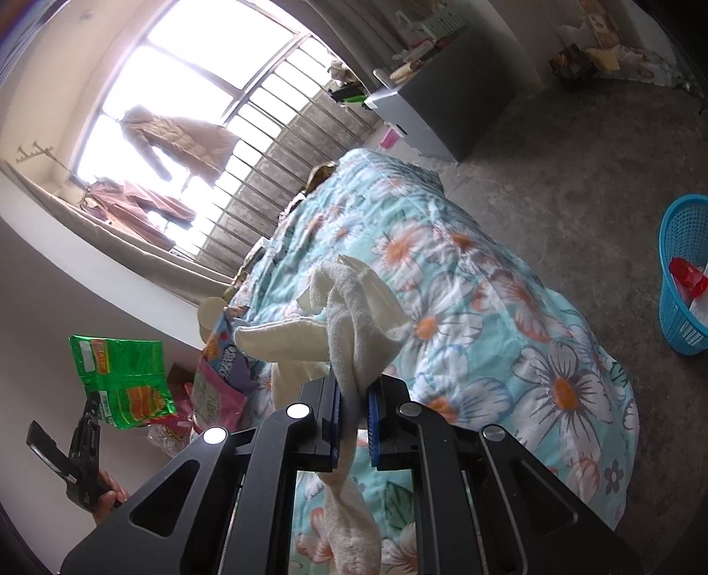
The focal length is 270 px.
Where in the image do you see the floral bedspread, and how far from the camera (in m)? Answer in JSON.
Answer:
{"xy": [509, 336], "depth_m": 0.122}

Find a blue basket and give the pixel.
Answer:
(684, 274)

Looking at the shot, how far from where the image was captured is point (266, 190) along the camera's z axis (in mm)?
2217

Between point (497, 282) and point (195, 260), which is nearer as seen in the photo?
point (497, 282)

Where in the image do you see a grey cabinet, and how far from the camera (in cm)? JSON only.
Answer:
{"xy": [438, 106], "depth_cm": 86.6}

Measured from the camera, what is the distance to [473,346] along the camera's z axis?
0.434 ft

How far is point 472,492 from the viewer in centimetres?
5.6

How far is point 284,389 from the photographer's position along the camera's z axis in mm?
121

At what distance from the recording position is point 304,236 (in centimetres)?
38.5

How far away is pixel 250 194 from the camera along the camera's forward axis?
7.222ft

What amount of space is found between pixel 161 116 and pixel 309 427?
2262 millimetres

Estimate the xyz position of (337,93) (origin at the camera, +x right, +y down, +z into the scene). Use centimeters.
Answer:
(-8.6, -129.5, 143.7)

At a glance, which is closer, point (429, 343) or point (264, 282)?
point (429, 343)

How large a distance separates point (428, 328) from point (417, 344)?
0.012m

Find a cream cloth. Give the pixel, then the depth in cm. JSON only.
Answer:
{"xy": [350, 319], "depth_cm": 9.6}

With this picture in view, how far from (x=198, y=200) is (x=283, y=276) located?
2.270m

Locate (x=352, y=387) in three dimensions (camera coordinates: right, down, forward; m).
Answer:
(0.001, 0.032, 0.089)

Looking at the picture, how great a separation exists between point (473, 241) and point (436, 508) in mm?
179

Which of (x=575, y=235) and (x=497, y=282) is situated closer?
(x=497, y=282)

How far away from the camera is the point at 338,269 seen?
0.104 meters

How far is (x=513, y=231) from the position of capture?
698 millimetres
